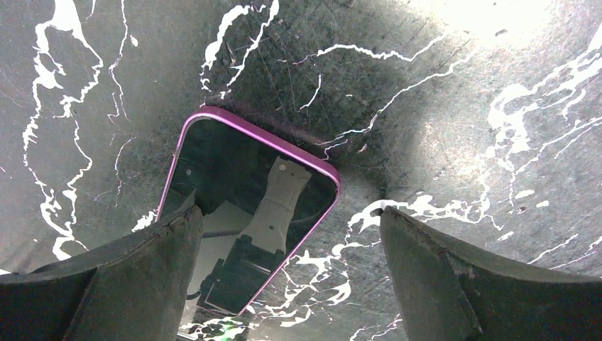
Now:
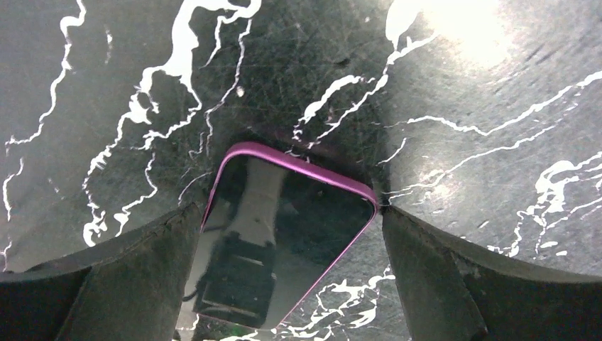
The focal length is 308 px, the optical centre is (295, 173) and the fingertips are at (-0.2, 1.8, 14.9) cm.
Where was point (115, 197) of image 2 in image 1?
[57, 172]
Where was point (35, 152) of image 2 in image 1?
out of view
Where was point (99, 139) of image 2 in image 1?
[22, 110]
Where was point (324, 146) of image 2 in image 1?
[237, 95]
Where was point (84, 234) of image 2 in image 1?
[43, 215]
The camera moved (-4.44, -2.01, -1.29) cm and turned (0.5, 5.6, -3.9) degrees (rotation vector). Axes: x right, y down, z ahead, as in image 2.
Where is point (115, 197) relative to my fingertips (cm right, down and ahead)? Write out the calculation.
Same point in image 1: (57, 172)
Lens distortion: small
Corrected for the turn = (57, 172) rotated by (-0.5, -5.6, 3.9) degrees = (6, 156)
Shift in x = 6 − 115 = -109 px
Pixels from centre = 6 − 295 = -289 px
Depth = (focal length × move right − pixels from centre × move ahead) / shift = (308 × (-4.44) − (-289) × (-1.29)) / (-109) = (-1367.52 − 372.81) / (-109) = -1740.33 / (-109) = 16.0 cm
Right of the camera ≈ -9.5 cm
Down from the camera ≈ 1.2 cm
From the fingertips = (right, down, depth) − fingertips = (-9.5, 1.2, 16.0) − (-0.2, 1.8, 14.9) = (-9.3, -0.6, 1.1) cm
Between the fingers? no
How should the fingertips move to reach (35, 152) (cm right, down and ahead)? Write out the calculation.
Same point in image 1: out of view, so can't triangulate
Depth ≈ 14.2 cm
Right of the camera ≈ -12.2 cm
Down from the camera ≈ -1.0 cm
From the fingertips = (right, down, depth) − fingertips = (-12.2, -1.0, 14.2) − (-0.2, 1.8, 14.9) = (-12.0, -2.8, -0.7) cm
Between the fingers? no
